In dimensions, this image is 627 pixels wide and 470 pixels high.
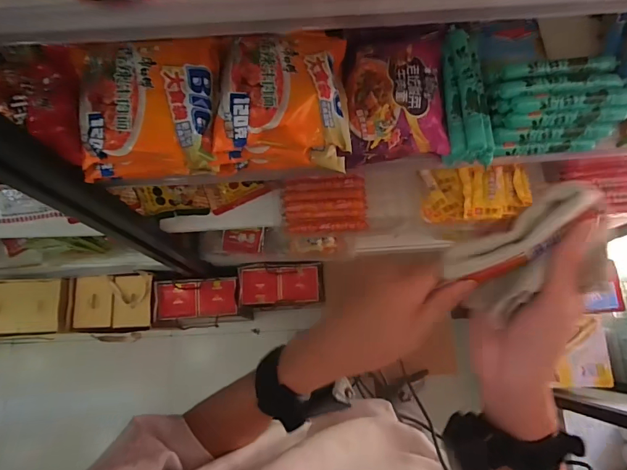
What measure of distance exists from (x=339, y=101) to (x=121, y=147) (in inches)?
10.46

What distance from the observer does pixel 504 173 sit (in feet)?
2.722

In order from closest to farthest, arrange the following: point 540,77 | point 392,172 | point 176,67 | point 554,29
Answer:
point 176,67 → point 540,77 → point 554,29 → point 392,172

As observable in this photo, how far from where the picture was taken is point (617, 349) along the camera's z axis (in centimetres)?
148.6

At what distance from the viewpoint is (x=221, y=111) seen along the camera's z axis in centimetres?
47.9

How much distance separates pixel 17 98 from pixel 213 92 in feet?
0.840

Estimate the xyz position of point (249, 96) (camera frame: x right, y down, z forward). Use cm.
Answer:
(-7.5, -16.1, 48.1)

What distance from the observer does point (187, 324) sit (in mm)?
1326

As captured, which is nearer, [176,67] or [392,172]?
[176,67]

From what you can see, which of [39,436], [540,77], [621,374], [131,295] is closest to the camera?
[540,77]

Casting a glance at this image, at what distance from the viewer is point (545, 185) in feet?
2.727

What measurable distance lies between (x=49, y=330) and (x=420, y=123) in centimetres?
137.9

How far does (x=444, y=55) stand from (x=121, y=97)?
414 mm

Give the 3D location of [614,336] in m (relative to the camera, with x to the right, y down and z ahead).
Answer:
(1.106, 0.373, 1.517)

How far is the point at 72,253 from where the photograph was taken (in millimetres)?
1087

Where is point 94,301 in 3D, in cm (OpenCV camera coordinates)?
(-69.4, 21.0, 130.4)

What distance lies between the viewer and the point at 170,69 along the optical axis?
484mm

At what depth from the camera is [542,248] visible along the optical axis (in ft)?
1.029

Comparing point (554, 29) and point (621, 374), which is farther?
point (621, 374)

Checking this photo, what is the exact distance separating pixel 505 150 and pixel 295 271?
84.1 cm

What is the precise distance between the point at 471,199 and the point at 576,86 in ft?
1.013

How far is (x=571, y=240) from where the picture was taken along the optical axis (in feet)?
0.978

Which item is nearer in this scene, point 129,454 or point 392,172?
point 129,454
